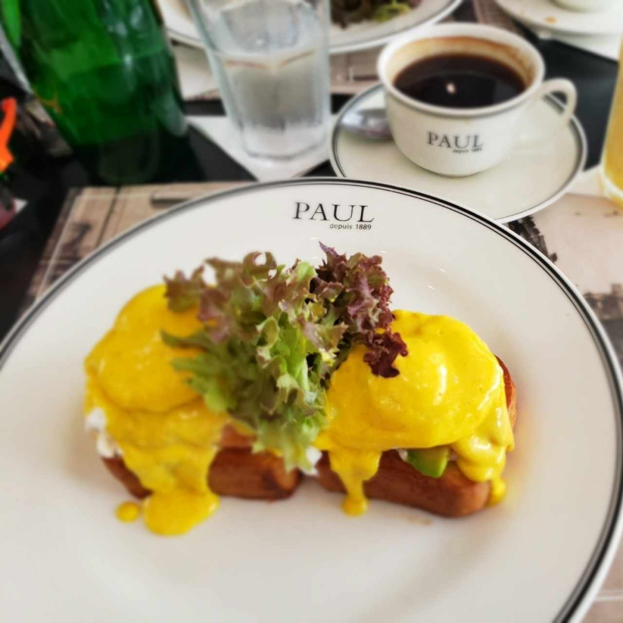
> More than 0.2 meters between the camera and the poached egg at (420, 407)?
yep
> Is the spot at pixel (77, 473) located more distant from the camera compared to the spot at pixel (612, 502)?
yep
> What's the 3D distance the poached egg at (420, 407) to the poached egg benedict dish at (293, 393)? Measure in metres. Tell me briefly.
They're about 0.056 meters apart.
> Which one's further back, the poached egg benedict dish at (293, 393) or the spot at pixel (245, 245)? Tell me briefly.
That's the spot at pixel (245, 245).
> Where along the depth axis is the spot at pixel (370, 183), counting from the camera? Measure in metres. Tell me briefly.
0.412 meters or so.
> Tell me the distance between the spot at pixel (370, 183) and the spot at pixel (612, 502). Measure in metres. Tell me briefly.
0.183 meters
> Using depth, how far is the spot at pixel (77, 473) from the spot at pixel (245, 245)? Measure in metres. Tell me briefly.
The distance is about 0.147 meters.
